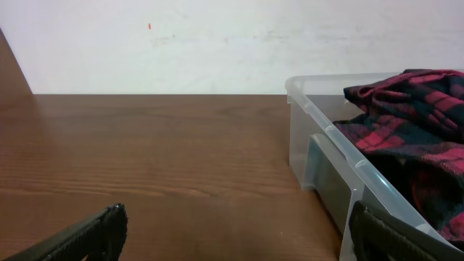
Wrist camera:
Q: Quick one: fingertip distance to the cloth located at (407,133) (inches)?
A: It measures 8.7 inches.
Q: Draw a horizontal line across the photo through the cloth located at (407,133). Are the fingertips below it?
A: Yes.
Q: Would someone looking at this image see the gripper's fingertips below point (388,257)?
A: No.
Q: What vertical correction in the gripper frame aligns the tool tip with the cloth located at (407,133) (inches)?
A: It's 1.2 inches down in the gripper's frame.
